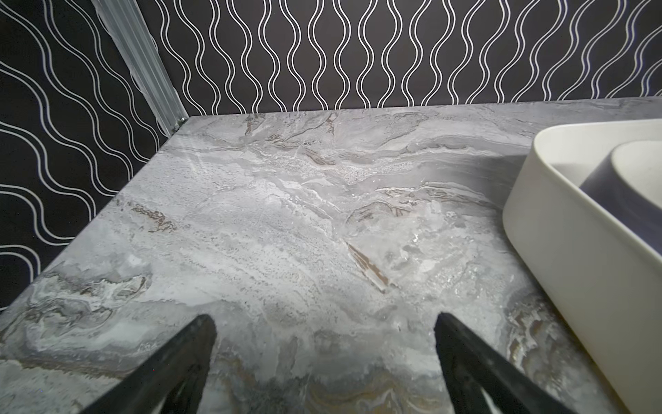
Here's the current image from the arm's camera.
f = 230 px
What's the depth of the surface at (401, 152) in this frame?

12.2 in

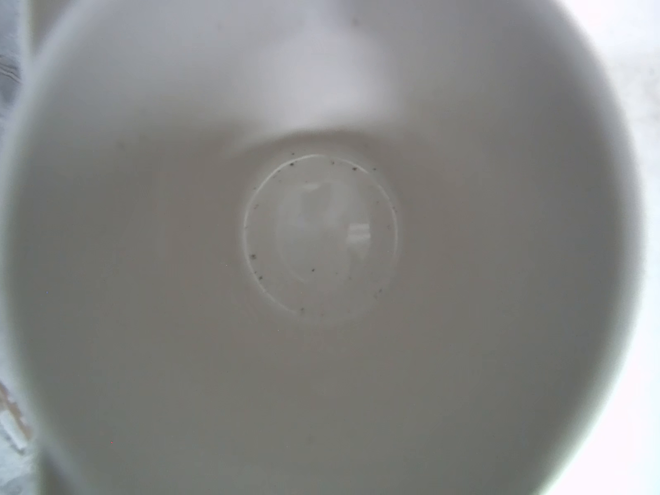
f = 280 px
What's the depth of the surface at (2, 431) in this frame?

5.3 in

